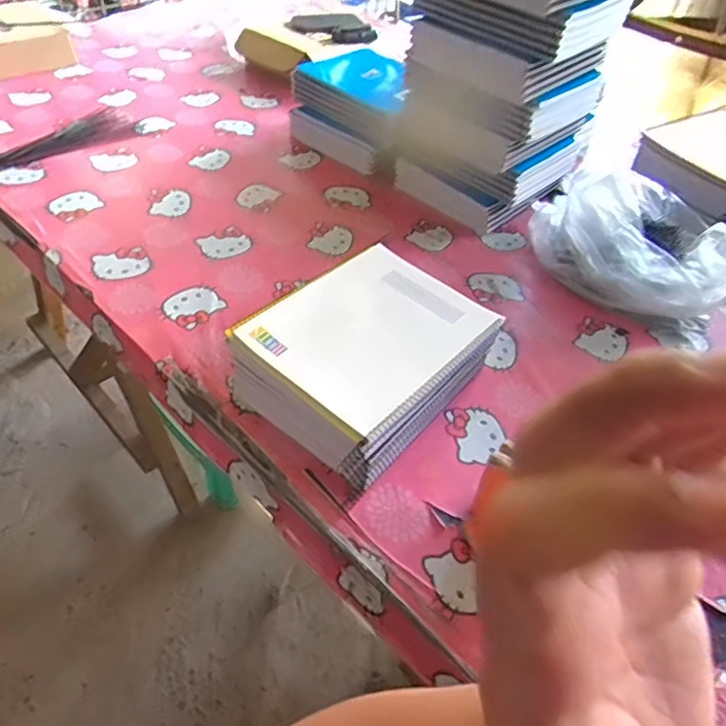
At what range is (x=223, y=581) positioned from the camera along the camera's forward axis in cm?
140.1

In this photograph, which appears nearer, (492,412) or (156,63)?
(492,412)

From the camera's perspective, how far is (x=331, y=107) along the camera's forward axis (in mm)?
1109

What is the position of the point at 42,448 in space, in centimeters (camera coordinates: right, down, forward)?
(-86.8, 23.1, 160.3)

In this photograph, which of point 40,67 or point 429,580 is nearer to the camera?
point 429,580

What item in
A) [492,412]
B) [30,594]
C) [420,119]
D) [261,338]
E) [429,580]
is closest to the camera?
[429,580]

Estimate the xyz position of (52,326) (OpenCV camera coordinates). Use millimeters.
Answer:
(-833, -99, 1592)

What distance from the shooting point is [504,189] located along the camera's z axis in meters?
0.95

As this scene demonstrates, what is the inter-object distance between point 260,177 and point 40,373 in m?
1.10

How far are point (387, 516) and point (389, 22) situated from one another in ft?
7.59

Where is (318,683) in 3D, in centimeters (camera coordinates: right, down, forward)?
(-9.5, 68.3, 126.2)

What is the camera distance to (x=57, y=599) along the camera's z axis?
133.4cm

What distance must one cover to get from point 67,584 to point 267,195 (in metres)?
1.01

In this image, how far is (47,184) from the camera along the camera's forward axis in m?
0.98

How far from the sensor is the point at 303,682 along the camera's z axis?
1263 mm

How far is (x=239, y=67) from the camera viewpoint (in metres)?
1.36

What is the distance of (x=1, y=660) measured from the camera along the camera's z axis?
124.4 cm

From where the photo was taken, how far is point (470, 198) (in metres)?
0.99

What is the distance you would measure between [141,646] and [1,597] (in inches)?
13.61

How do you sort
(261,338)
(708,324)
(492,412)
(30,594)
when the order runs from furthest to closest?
(30,594)
(708,324)
(492,412)
(261,338)

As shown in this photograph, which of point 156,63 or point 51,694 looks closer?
point 51,694

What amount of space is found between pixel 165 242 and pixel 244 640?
899 millimetres

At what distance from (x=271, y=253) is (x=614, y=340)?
0.51 m
